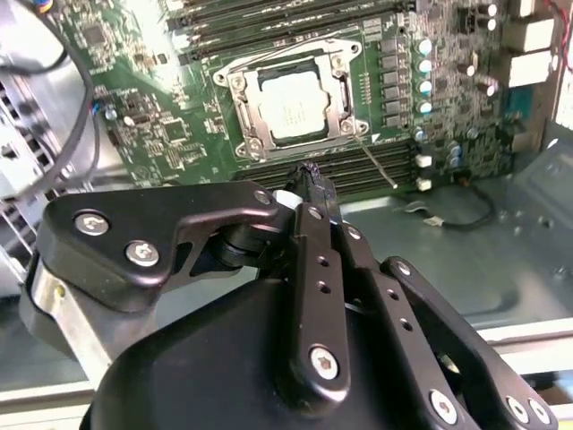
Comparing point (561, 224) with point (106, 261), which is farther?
point (561, 224)

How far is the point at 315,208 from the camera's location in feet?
0.423

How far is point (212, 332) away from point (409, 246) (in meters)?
0.205

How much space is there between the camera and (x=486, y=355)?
0.302 feet

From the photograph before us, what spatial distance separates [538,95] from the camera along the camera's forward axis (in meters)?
0.235

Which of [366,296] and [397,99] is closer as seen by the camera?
[366,296]

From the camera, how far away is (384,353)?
0.079 meters

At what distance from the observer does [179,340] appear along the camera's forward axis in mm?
64

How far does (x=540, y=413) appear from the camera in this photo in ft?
0.265

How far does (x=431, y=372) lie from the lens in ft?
0.239

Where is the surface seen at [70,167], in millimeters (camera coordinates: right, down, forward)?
(-184, -38, 301)

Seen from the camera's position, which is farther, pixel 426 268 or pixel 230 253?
pixel 426 268

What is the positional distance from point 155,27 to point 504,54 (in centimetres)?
23.1

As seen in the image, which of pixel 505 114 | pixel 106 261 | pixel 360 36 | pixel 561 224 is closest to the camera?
pixel 106 261

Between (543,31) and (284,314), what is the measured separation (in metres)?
0.239

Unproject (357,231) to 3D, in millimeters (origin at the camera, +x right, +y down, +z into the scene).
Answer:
(27, 7, 134)

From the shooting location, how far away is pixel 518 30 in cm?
21.5

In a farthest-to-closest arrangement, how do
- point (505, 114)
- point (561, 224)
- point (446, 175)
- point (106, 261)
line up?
point (446, 175) > point (505, 114) > point (561, 224) > point (106, 261)

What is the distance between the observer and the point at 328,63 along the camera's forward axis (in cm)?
23.8

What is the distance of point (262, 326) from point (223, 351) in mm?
12

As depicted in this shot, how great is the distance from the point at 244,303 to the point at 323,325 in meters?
0.018

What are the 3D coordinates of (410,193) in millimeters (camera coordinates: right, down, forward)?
(105, -16, 297)

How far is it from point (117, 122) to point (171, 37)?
77 millimetres
